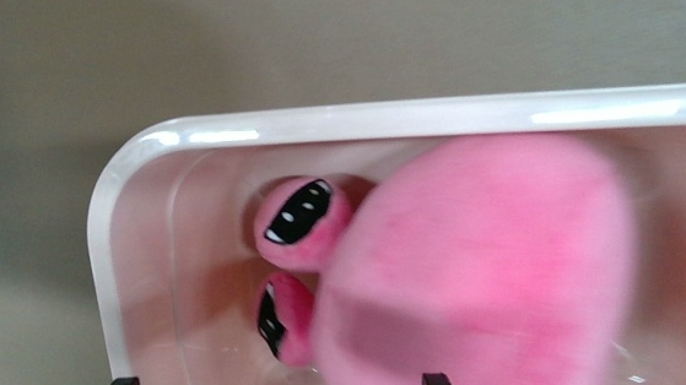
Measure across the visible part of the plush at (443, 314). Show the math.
Actual size ~ 21.9 cm
Opposite edges: (270, 346), (632, 281)
Size in pixels = sqrt((632 - 270)**2 + (346 - 281)**2) = 368 px
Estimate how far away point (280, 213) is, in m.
0.288
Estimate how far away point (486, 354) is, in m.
0.202
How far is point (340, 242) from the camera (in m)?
0.233
